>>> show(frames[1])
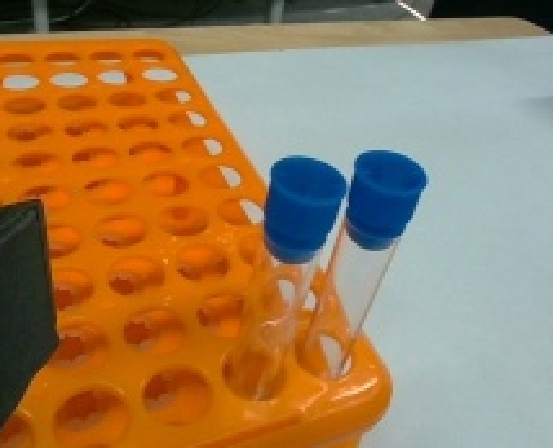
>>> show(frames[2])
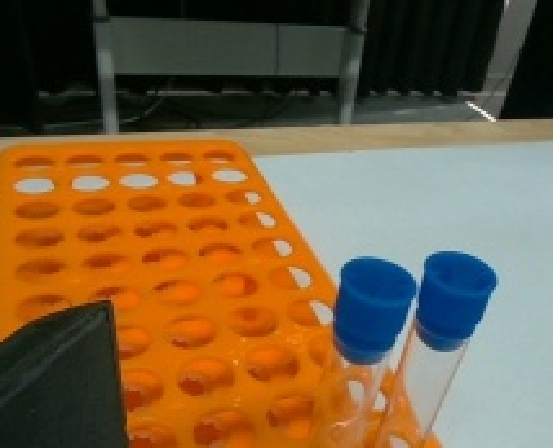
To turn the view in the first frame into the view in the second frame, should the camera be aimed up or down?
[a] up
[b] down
a
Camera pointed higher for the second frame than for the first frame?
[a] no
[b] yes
b
